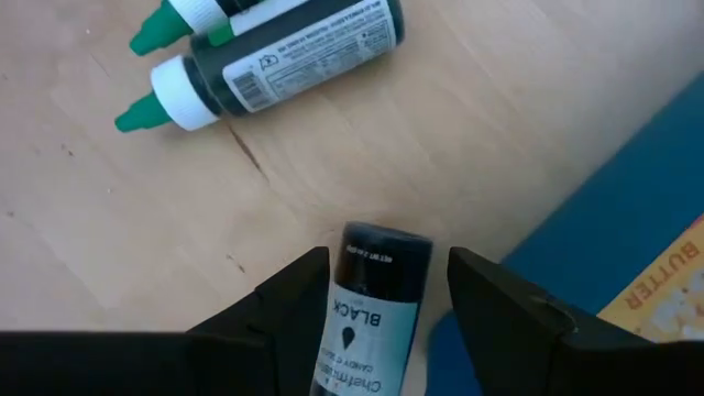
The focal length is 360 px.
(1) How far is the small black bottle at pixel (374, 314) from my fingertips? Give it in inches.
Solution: 0.7 in
